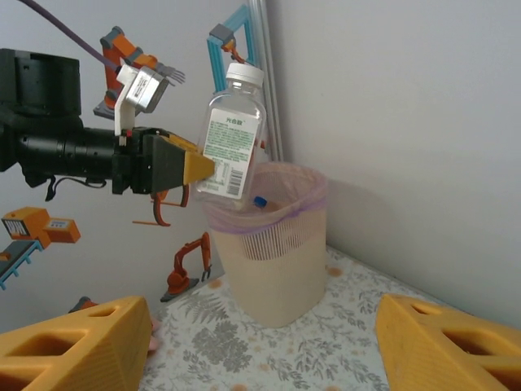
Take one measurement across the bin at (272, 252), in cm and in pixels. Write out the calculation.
Physical size ≈ 24.4 cm
Opposite edges: (221, 261), (326, 227)
Apparent size = √((326 - 221)² + (261 - 227)²) = 110 px
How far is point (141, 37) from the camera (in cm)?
70.6
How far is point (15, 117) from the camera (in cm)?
30.9
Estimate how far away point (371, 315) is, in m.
0.72
